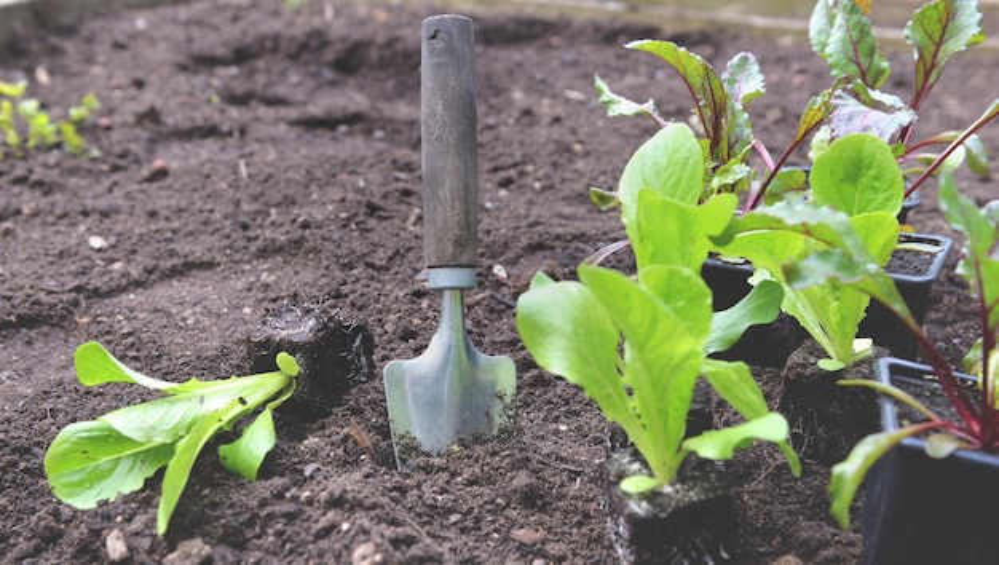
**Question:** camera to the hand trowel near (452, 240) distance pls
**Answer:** 0.701 metres

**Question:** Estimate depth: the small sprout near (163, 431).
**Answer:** 0.662 metres

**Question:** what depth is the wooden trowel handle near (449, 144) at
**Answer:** 0.702 metres

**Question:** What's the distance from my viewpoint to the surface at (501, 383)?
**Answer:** 0.725 metres

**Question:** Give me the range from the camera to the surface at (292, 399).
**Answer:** 0.726 metres

